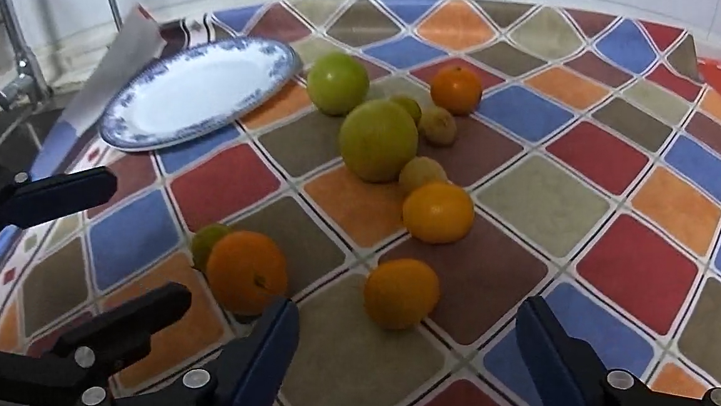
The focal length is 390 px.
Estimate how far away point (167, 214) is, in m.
0.226
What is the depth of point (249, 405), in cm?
7.2
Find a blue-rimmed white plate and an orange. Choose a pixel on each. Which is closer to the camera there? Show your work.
Blue-rimmed white plate: pixel (188, 94), depth ≈ 33.9 cm
Orange: pixel (438, 213), depth ≈ 19.8 cm
Comparison: 19.8 < 33.9
Closer to the camera: orange
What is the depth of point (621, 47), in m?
0.403
